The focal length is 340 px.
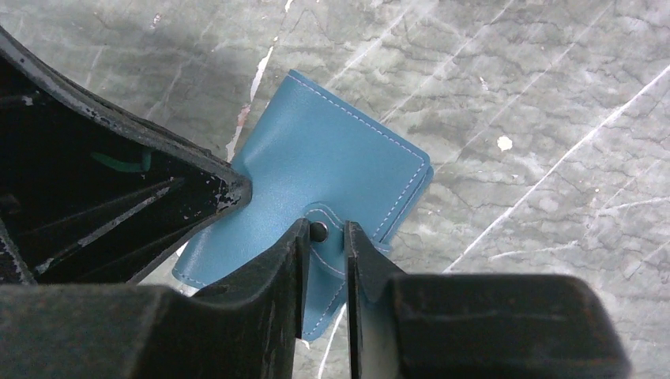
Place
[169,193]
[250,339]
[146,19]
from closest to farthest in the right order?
1. [250,339]
2. [169,193]
3. [146,19]

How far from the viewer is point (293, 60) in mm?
151

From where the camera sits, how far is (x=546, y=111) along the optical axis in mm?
162

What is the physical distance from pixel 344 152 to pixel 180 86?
79 millimetres

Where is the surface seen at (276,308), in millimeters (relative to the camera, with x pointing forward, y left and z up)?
(85, 16, -30)

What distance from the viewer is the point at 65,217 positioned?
8.9 centimetres

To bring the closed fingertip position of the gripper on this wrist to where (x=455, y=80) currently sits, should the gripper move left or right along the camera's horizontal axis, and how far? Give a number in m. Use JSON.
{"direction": "right", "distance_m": 0.058}

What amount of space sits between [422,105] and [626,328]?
5.42 inches

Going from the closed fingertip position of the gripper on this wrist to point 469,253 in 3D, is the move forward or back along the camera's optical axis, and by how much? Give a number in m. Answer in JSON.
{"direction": "forward", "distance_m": 0.024}

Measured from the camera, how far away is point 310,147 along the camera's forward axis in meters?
0.15

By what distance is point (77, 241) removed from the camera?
89mm

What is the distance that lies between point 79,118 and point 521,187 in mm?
176

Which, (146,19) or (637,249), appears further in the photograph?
(637,249)

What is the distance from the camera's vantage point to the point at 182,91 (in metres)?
0.15

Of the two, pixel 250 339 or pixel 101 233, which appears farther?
pixel 101 233

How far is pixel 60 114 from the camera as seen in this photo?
0.255 ft

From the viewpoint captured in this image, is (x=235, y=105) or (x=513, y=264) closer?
(x=235, y=105)

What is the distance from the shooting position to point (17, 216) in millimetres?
81

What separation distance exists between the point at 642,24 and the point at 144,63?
0.742 ft

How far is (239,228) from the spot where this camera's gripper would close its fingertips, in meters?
0.04

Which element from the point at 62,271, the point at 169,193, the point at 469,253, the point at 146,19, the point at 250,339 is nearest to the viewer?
the point at 250,339

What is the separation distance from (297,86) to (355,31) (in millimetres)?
37

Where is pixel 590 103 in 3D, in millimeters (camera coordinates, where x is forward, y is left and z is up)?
(162, -119, 40)

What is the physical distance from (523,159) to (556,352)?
6.12 inches

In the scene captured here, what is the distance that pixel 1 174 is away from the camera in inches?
2.93

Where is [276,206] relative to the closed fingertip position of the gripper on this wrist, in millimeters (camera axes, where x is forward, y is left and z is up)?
(2, 23, 10)

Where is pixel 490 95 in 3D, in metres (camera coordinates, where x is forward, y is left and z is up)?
(0.159, -0.069, 0.043)
